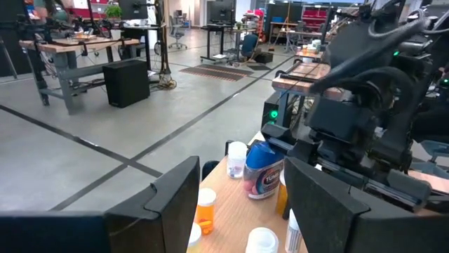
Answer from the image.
Prompt: Vector, fingertips to the white bottle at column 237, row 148, camera axes x right, y down, z forward, metres.
Response: (0.011, 0.017, 0.301)

